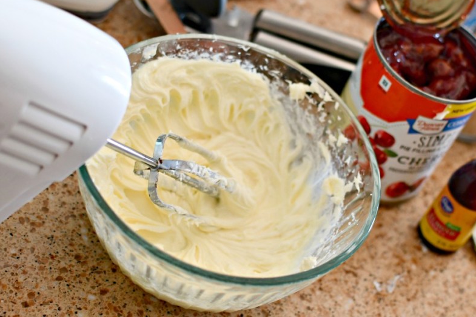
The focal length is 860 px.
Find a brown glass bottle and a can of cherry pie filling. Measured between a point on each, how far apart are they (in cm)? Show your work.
Brown glass bottle: at (468, 194), depth ≈ 58.8 cm
Can of cherry pie filling: at (415, 100), depth ≈ 56.1 cm
Difference across the image ≈ 7.5 cm
Depth difference = 58.8 - 56.1 = 2.7 cm
Total distance = sqrt(difference across the image^2 + depth difference^2) = sqrt(7.5^2 + 2.7^2) = 8.0 cm
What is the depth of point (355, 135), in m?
0.57
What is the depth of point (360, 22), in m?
0.79
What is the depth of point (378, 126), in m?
0.59
